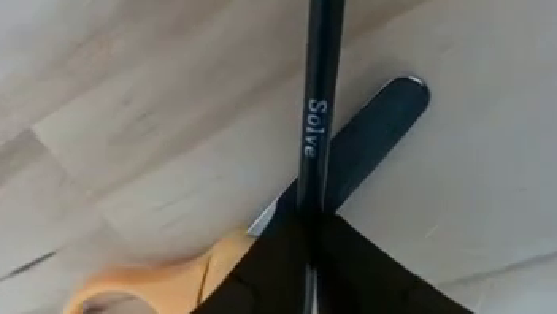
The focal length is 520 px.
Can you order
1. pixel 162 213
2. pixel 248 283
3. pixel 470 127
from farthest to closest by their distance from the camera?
pixel 162 213 → pixel 470 127 → pixel 248 283

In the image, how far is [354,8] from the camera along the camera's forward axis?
0.289ft

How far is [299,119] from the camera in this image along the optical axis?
10.0cm

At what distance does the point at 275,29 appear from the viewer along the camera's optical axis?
0.09 m

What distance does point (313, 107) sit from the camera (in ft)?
0.30

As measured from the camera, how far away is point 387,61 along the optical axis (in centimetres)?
9.2

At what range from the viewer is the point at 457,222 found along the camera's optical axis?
107 mm

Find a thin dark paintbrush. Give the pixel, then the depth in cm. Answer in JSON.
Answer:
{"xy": [327, 16], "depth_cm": 8.5}

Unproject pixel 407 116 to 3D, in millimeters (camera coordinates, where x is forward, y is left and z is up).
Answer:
(95, -23, 7)

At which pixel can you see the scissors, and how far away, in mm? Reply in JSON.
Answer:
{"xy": [176, 286], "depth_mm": 118}

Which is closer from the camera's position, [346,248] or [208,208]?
[346,248]

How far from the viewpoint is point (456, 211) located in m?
0.11

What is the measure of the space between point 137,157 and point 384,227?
55 millimetres

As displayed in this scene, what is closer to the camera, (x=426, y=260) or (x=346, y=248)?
(x=346, y=248)

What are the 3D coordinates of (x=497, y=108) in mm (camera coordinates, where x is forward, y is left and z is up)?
(94, -39, 9)

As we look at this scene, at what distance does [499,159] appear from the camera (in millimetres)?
98

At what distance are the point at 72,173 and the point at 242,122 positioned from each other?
4.2 centimetres

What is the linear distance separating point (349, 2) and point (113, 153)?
5.8cm

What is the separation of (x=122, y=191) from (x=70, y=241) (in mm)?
23
